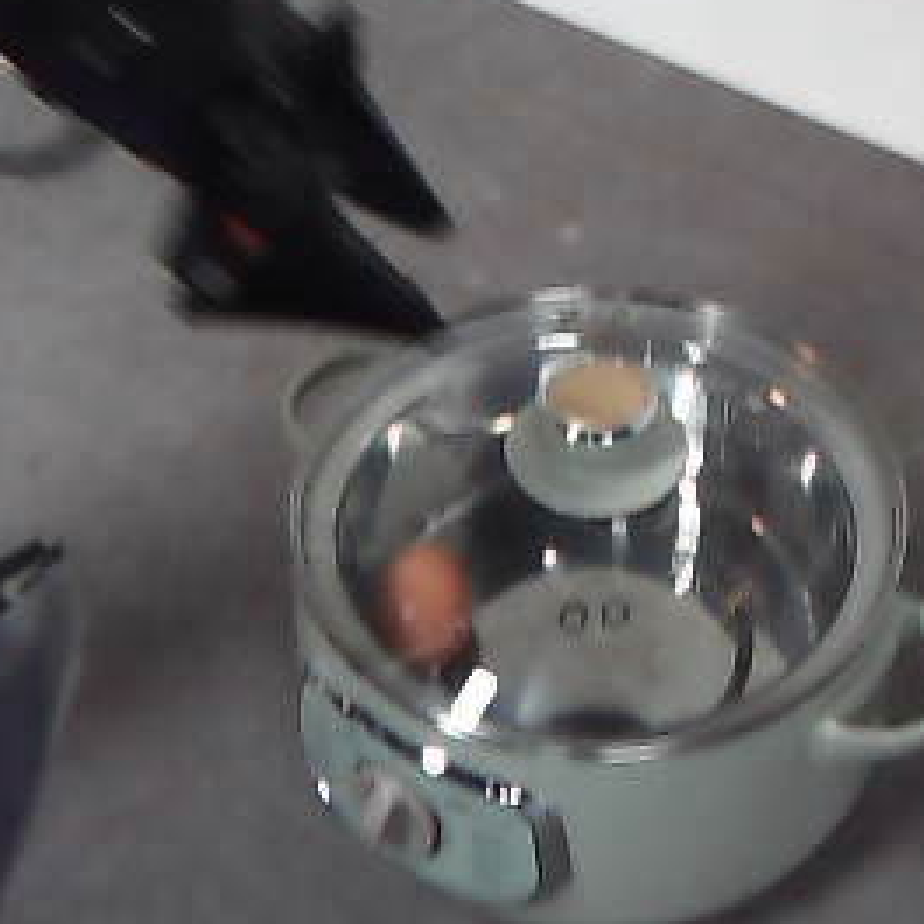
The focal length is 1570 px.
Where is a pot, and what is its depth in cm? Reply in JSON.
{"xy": [600, 796], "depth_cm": 53.6}
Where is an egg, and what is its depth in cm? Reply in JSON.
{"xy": [428, 600], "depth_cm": 65.3}
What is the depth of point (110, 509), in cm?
78.6
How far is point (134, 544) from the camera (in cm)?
76.8
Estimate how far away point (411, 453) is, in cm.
67.5
